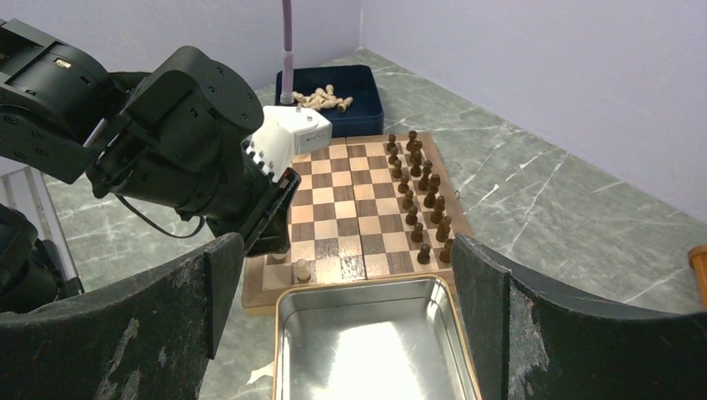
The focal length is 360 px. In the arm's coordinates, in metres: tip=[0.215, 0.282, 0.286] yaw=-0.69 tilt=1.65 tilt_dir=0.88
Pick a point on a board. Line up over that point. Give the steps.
Board: at (349, 229)
Where the gripper would land: below the image
Error right in the image ~ -0.008 m
Error up in the image ~ 0.212 m
Image right, in the arm's axes = (cos(yaw), sin(yaw)) = (cos(-0.69), sin(-0.69)) = (0.771, -0.637)
Image up, in the arm's axes = (-sin(yaw), cos(yaw)) = (0.637, 0.771)
Move = error right * image right + error up * image up = -0.008 * (0.771, -0.637) + 0.212 * (0.637, 0.771) = (0.129, 0.169) m
Goal = tip + move = (0.215, 0.282) + (0.129, 0.169) = (0.344, 0.451) m
Length of the move = sqrt(0.129**2 + 0.169**2) = 0.213 m
Already lined up (within 0.02 m)? 0.213 >= 0.02, so no
